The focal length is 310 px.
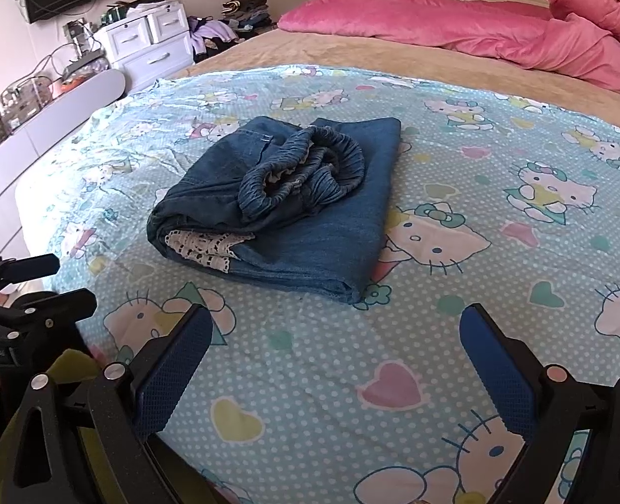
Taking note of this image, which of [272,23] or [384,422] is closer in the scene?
[384,422]

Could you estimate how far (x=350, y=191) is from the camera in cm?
25.6

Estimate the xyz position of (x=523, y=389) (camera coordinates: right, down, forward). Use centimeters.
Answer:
(5.5, 3.8, 6.1)

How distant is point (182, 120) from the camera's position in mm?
503

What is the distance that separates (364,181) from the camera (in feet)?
0.853

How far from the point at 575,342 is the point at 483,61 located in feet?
2.356

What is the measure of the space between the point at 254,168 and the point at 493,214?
202mm

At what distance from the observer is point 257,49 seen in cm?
89.1

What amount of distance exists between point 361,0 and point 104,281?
4.057 feet

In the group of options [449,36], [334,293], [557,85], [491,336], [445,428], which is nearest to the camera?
[491,336]

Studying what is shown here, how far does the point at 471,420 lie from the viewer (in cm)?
12.9

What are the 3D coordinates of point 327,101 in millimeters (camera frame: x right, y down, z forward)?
(26, -241, 452)

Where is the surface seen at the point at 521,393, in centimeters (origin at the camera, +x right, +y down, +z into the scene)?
(5.5, 4.0, 6.1)

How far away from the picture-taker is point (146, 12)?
3.720 ft

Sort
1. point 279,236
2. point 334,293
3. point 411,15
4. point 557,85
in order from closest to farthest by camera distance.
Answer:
point 334,293 → point 279,236 → point 557,85 → point 411,15

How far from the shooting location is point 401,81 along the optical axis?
473 mm

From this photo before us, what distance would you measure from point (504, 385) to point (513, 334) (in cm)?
11.3

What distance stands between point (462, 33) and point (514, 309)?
31.75 inches

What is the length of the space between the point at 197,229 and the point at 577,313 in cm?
29.6

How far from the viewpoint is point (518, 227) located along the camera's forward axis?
0.215 m

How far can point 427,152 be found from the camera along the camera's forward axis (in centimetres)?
30.8

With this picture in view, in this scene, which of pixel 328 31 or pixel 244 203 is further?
pixel 328 31

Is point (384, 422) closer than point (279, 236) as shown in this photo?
Yes
